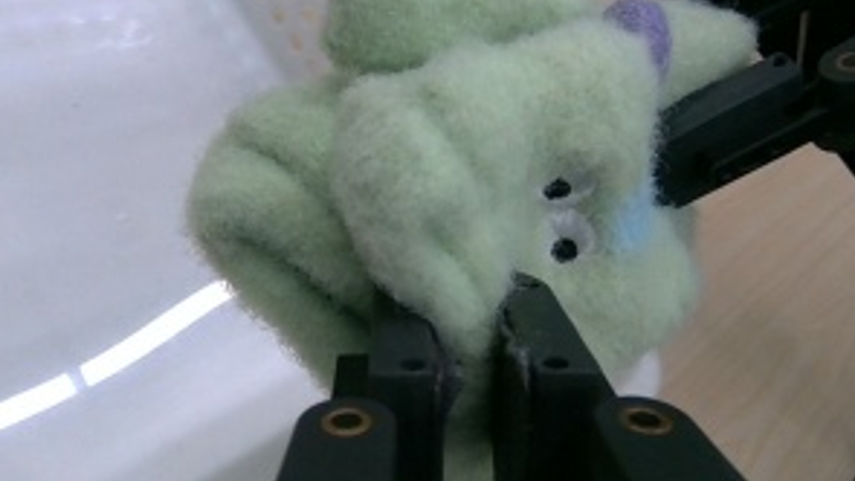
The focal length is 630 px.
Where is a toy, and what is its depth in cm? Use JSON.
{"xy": [444, 204], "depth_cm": 8.2}
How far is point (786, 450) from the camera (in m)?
0.337
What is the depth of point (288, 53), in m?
0.282
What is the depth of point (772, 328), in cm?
37.5
